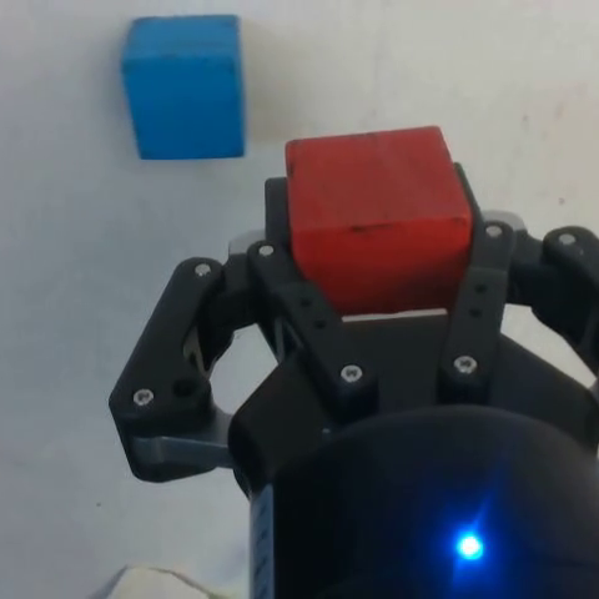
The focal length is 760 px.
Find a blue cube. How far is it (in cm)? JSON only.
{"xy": [184, 84], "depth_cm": 33.2}
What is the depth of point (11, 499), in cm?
60.9
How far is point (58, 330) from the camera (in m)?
0.493
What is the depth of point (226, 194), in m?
0.426
